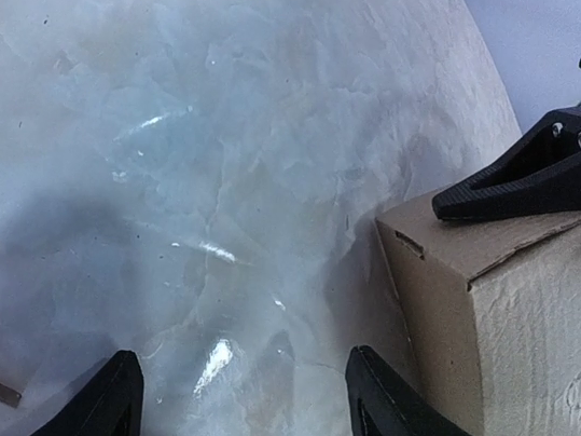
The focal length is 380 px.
how far left-right is the box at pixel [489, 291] relative to the hand
Answer in centimeters. 7cm to the right.
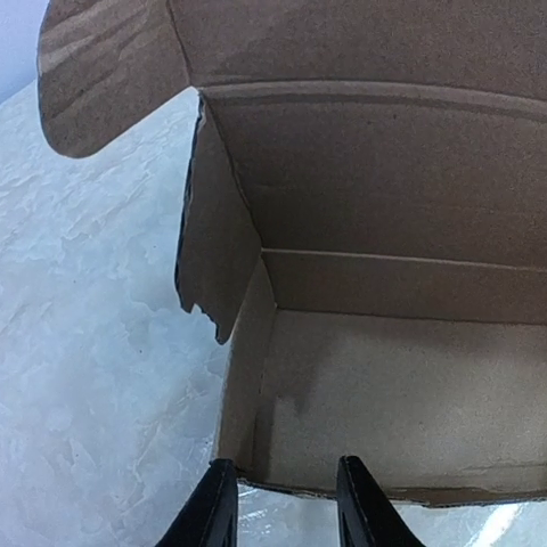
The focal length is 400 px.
how far left-right is the box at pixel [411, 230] relative to the hand
Answer in centimeters. 5cm to the right.
